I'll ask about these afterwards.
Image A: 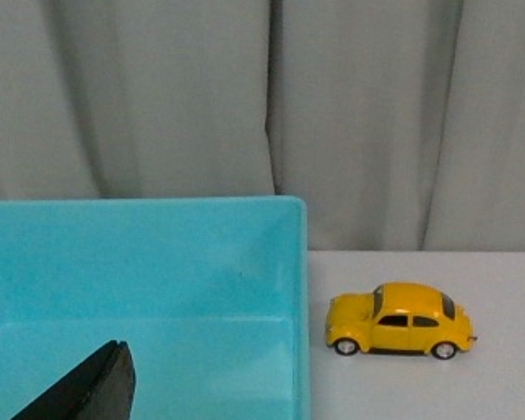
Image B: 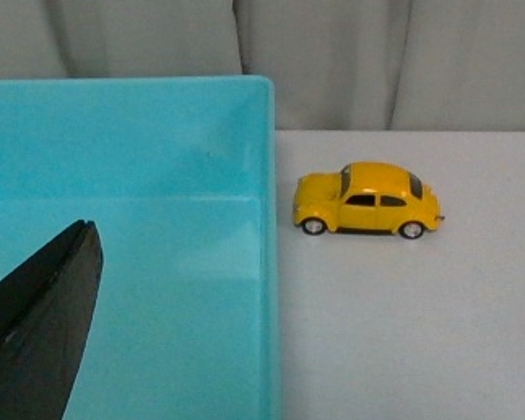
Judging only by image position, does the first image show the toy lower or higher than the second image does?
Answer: lower
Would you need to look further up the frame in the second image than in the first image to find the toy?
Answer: yes
